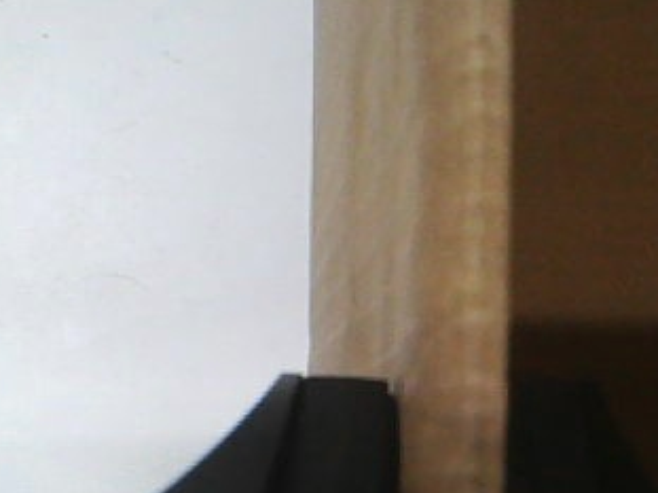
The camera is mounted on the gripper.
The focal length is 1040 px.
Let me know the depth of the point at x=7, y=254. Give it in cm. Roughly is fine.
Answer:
It's 48 cm away.
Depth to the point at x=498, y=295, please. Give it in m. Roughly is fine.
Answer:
Roughly 0.09 m from the viewpoint.
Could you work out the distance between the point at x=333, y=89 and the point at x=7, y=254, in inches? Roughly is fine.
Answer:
That's roughly 11 in.
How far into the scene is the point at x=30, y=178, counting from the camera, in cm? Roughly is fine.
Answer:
I'd estimate 49 cm.
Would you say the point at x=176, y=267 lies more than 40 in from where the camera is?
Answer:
No.
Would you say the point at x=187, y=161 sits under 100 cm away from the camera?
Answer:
Yes.
